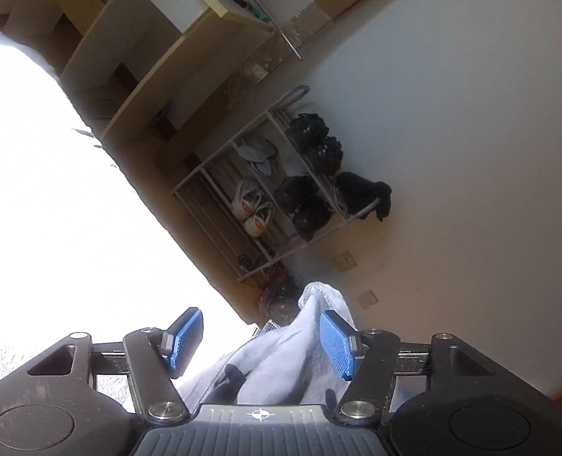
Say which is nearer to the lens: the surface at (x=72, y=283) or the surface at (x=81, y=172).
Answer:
the surface at (x=72, y=283)
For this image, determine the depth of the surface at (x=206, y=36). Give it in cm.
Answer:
~71.9 cm
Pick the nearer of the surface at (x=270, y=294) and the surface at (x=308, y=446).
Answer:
the surface at (x=308, y=446)
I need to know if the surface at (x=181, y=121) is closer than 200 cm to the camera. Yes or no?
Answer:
yes
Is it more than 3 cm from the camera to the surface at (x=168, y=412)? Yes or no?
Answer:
yes
